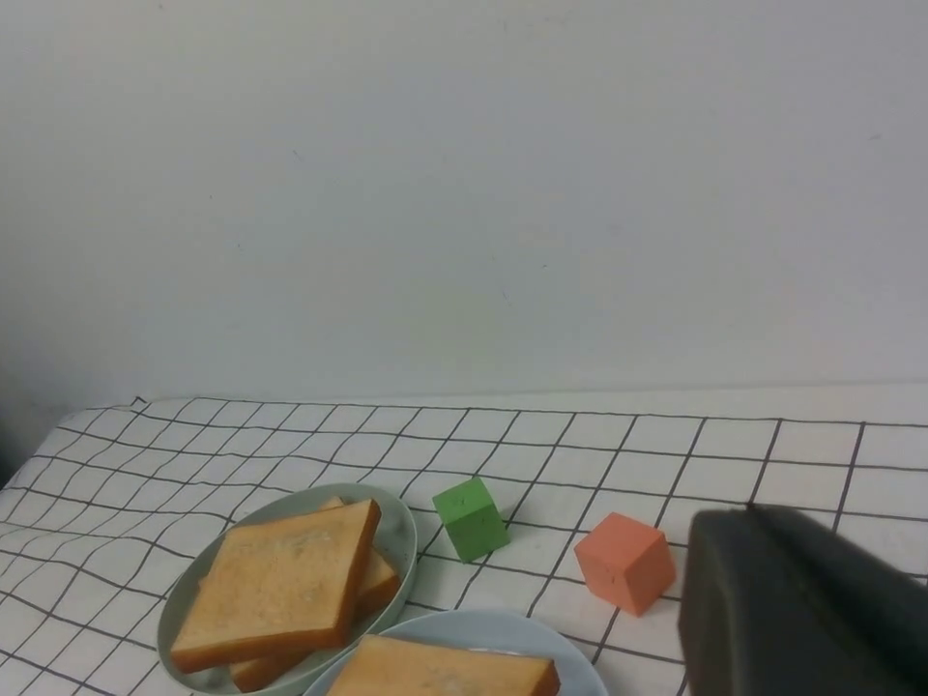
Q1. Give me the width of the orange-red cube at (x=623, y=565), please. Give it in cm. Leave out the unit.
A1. 5

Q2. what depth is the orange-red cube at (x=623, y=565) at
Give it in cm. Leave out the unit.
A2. 47

